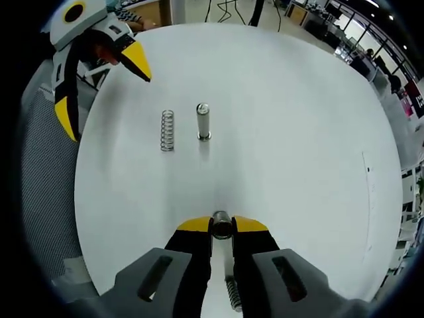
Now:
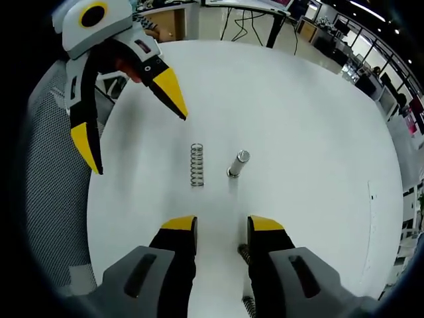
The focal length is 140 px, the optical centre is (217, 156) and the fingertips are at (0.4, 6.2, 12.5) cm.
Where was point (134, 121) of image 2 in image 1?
[115, 102]
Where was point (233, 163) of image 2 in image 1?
[198, 121]
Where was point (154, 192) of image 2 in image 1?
[129, 162]
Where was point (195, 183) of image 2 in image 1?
[165, 147]
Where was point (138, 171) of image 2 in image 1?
[116, 145]
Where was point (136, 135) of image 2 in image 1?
[116, 114]
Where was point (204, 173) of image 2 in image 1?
[174, 138]
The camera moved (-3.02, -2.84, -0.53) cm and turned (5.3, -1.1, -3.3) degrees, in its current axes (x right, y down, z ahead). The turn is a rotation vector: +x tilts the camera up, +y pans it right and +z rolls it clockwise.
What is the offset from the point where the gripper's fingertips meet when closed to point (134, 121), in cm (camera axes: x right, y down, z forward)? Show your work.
Match in image 1: (115, 102)
Lens distortion: too large to triangulate
Estimated depth ≈ 19.6 cm
Right of the camera ≈ -13.5 cm
Down from the camera ≈ -5.6 cm
Offset = (right, down, depth) - fingertips = (-13.5, -5.6, 19.6) - (0.4, 6.2, 12.5) = (-13.9, -11.8, 7.1) cm
Would the fingertips close on that exact spot? no
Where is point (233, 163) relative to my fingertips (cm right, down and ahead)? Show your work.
Match in image 1: (198, 121)
Lens distortion: small
Corrected for the turn = (198, 121) rotated by (-5.3, 1.1, 3.3) degrees = (203, 134)
Disparity in x = 203 - 233 = -30 px
Pixels from centre = 203 - 217 = -14 px
Depth = (focal length · move right - pixels from centre · move ahead) / disparity = (140 · (-3.02) - (-14) · (-0.53)) / (-30) = (-422.8 - 7.42) / (-30) = -430.22 / (-30) = 14.3 cm
Right of the camera = (x - centre x) · depth / focal length = (233 - 217) · 14.3 / 140 = 1.6 cm
Down from the camera = (y - centre y) · depth / focal length = (163 - 156) · 14.3 / 140 = 0.7 cm
Offset = (right, down, depth) - fingertips = (1.6, 0.7, 14.3) - (0.4, 6.2, 12.5) = (1.2, -5.5, 1.8) cm
Would the fingertips close on that exact spot? no
